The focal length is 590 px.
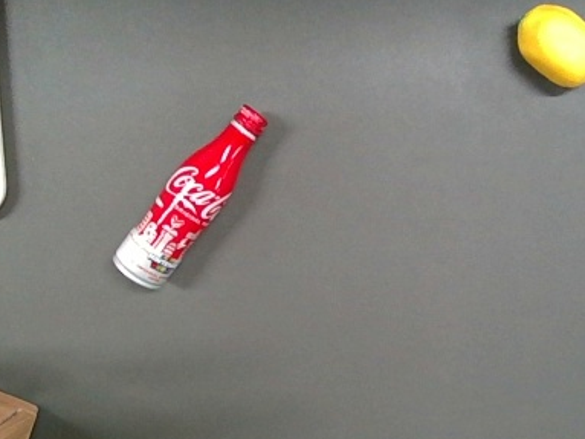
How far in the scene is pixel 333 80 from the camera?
56.9 centimetres

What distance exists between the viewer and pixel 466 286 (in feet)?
1.905

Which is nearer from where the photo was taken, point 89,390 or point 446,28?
point 446,28

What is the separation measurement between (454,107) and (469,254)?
0.144 metres

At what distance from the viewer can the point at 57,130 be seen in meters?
0.581

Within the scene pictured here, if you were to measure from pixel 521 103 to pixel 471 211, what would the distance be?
114 millimetres

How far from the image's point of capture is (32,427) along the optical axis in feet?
2.002

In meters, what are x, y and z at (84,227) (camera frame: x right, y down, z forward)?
(-0.203, 0.009, 0.589)

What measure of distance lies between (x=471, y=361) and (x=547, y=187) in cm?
19.1

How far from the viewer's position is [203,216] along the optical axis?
21.76 inches

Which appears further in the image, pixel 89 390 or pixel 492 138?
pixel 89 390

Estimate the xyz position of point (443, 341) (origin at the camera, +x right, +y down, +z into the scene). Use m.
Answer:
(0.154, 0.125, 0.586)

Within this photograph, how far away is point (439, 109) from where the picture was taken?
0.567 m

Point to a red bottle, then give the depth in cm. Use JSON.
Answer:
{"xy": [190, 199], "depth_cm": 54.5}

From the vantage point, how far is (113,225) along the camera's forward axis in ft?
1.928

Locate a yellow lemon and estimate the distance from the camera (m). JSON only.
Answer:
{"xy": [559, 45], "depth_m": 0.526}

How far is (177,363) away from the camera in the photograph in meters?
0.597

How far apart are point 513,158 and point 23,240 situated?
1.599ft
